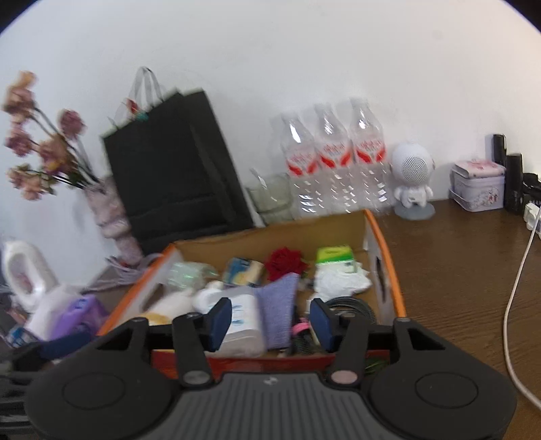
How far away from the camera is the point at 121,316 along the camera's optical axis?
28.2 cm

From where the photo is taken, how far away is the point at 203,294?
336 mm

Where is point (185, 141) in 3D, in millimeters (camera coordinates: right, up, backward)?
(-150, 177, -391)

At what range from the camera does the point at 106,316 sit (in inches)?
14.43

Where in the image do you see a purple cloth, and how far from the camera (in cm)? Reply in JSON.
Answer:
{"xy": [279, 305], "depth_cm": 28.4}

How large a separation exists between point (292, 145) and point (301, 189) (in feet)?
0.272

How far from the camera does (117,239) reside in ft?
1.856

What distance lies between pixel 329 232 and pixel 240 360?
0.237 metres

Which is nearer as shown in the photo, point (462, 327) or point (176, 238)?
point (462, 327)

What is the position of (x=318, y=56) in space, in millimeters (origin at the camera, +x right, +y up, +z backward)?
(84, 343, -359)

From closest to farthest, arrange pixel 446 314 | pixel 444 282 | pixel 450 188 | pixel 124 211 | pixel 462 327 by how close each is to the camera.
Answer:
pixel 462 327 < pixel 446 314 < pixel 444 282 < pixel 450 188 < pixel 124 211

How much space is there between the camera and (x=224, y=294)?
0.969 ft

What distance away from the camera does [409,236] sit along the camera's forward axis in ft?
1.207

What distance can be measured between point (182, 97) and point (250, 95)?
0.461 ft

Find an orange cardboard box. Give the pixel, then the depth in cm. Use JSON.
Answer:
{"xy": [382, 257], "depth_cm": 24.6}

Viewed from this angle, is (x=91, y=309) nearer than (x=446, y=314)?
No

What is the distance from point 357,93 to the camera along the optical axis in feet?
1.251

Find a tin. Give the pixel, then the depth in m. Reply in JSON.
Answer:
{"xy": [478, 186], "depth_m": 0.333}

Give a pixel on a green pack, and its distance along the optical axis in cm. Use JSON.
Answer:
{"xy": [333, 254], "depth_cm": 33.7}

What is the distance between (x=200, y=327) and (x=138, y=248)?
581 mm

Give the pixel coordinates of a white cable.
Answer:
[514, 288]

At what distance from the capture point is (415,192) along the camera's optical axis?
1.307ft

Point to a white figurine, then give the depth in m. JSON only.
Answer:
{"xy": [413, 176], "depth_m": 0.374}
